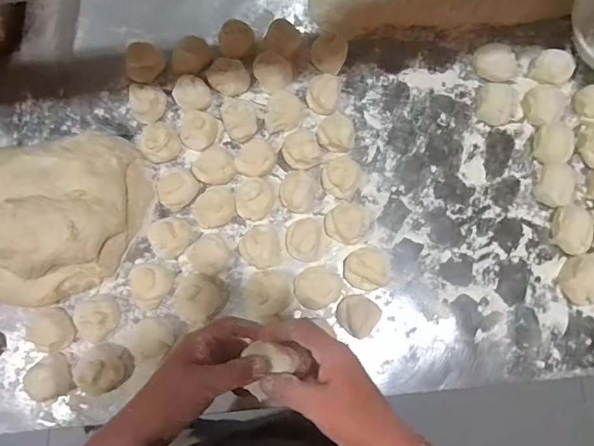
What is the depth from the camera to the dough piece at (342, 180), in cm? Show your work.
Edge pixels: (342, 156), (342, 199)
Real size across the line of sight ≈ 5.9 cm
Size in the image = 199 - 156 = 43 px
Focal length ≈ 410 px
Distance = focal length · real size / size in the image = 410 · 5.9 / 43 = 56.3 cm
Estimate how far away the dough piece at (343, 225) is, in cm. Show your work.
Edge pixels: (324, 222), (367, 222)
Real size across the line of sight ≈ 5.7 cm
Size in the image = 367 - 324 = 43 px
Distance = focal length · real size / size in the image = 410 · 5.7 / 43 = 54.3 cm
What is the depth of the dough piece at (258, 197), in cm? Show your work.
Edge pixels: (255, 178), (255, 221)
Real size across the line of sight ≈ 5.7 cm
Size in the image = 221 - 178 = 43 px
Distance = focal length · real size / size in the image = 410 · 5.7 / 43 = 54.3 cm
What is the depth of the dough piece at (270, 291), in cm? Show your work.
Edge pixels: (243, 293), (291, 293)
Real size across the line of sight ≈ 6.1 cm
Size in the image = 291 - 243 = 48 px
Distance = focal length · real size / size in the image = 410 · 6.1 / 48 = 52.1 cm
